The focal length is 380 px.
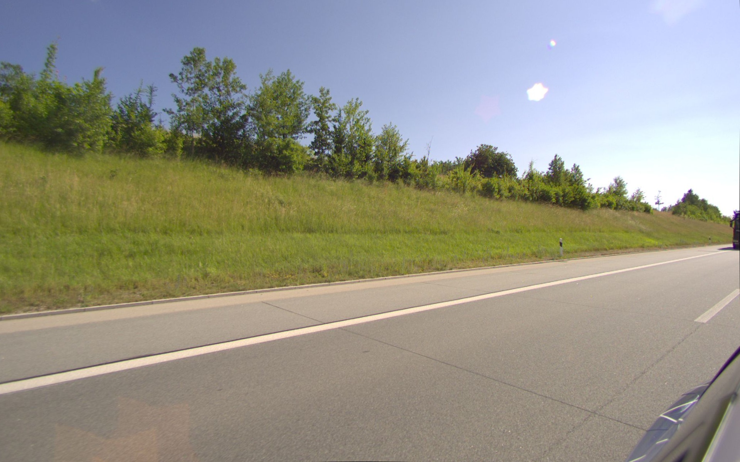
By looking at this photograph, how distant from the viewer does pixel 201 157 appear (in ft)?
62.7

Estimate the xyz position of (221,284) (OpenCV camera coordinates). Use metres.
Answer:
(-3.69, 1.43, 9.80)

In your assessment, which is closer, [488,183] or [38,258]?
[38,258]

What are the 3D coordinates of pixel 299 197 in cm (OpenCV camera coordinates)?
(-296, -126, 1736)

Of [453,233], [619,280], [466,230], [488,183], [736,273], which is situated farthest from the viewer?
[488,183]

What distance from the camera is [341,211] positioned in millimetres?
17180

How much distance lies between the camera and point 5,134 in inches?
555

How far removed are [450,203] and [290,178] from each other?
10.7m

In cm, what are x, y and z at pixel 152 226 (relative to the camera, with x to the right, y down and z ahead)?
(-641, 0, 1155)

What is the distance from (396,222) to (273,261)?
8.15 m

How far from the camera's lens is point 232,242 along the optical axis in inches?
484

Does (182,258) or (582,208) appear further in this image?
(582,208)

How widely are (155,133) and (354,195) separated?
9896 mm

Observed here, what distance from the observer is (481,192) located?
109 ft

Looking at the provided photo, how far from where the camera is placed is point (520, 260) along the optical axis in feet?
61.8

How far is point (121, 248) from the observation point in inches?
398

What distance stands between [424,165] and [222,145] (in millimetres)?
16973

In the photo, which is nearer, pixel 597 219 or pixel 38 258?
pixel 38 258

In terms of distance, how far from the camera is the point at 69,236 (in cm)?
1002

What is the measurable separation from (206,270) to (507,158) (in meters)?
68.0

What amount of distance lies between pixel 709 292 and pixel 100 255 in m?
15.2

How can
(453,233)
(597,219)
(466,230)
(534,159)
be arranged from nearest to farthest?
1. (453,233)
2. (466,230)
3. (597,219)
4. (534,159)

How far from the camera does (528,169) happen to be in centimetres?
4147
